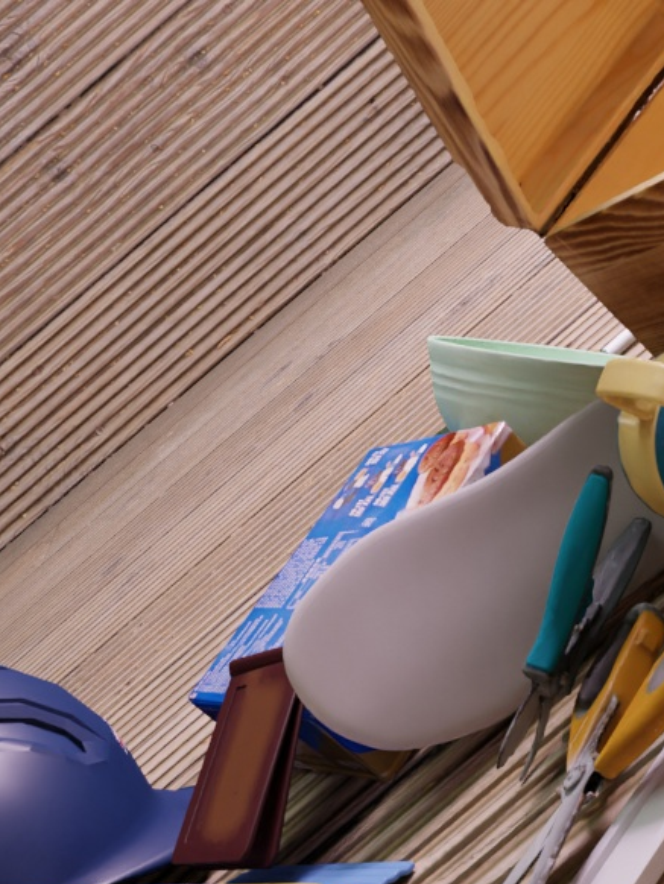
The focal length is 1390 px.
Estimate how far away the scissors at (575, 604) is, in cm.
63.8
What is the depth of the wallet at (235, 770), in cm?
71.3
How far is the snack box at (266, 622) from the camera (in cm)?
81.4
